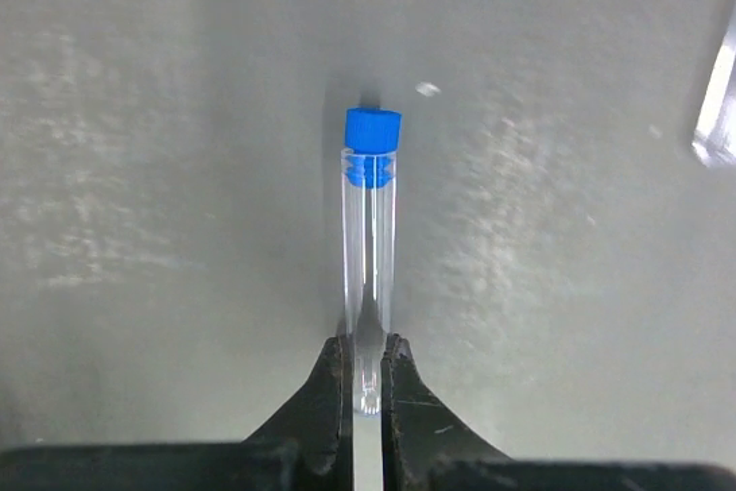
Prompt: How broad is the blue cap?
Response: 13 mm

